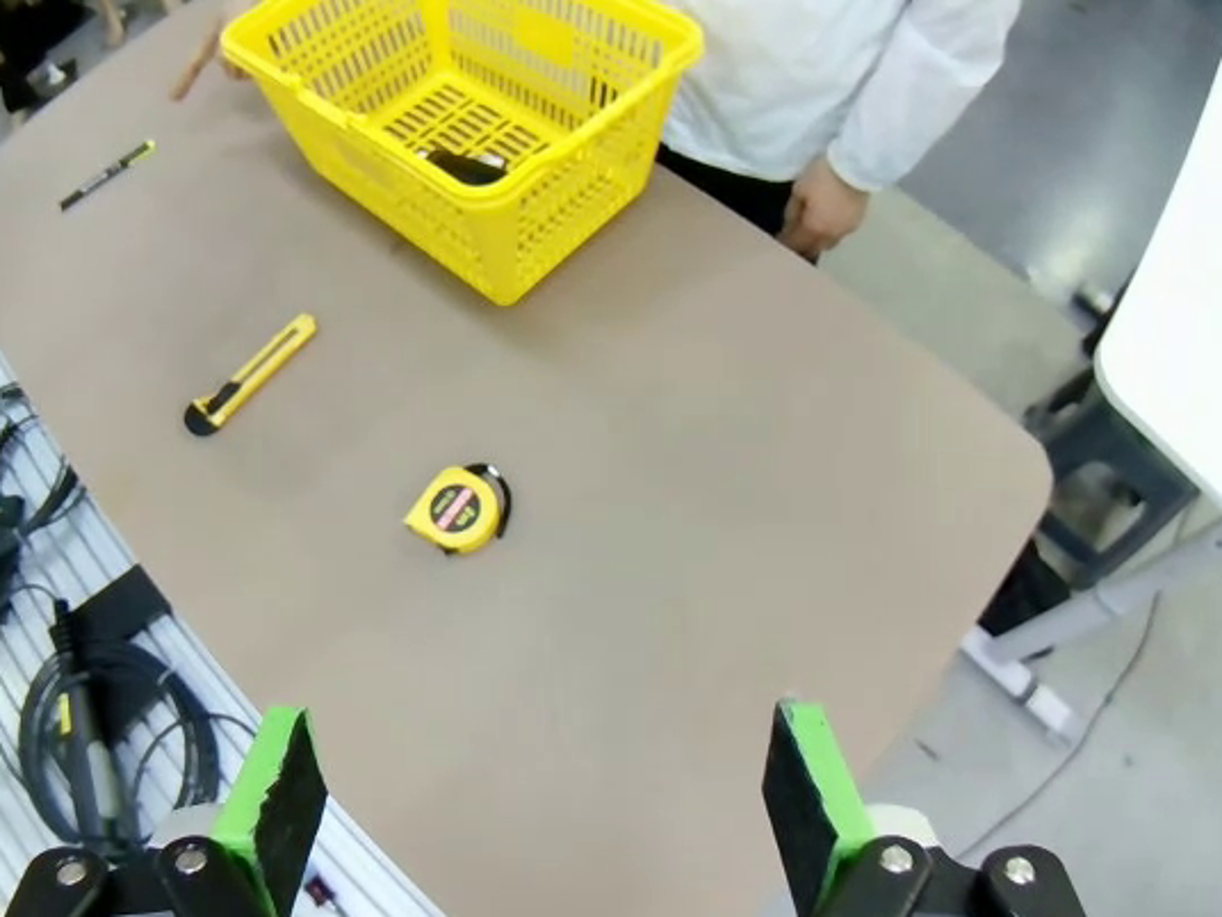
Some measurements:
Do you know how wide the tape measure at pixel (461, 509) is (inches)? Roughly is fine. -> 3 in
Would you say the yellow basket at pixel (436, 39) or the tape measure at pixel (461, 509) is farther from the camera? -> The yellow basket
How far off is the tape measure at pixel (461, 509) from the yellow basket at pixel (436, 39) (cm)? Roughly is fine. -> 51 cm
